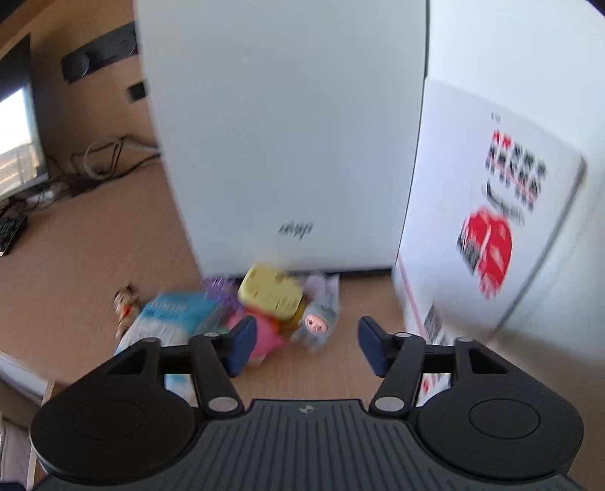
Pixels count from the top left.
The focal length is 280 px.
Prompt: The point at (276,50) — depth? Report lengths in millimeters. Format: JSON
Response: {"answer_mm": 138}

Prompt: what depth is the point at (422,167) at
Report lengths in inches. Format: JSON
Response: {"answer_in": 7.6}

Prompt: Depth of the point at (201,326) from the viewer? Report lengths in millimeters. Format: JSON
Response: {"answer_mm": 242}

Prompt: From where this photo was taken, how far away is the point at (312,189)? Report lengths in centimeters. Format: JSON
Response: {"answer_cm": 20.5}

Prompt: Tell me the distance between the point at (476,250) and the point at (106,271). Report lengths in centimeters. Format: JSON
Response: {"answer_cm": 45.3}

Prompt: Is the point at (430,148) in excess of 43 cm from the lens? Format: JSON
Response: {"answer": false}

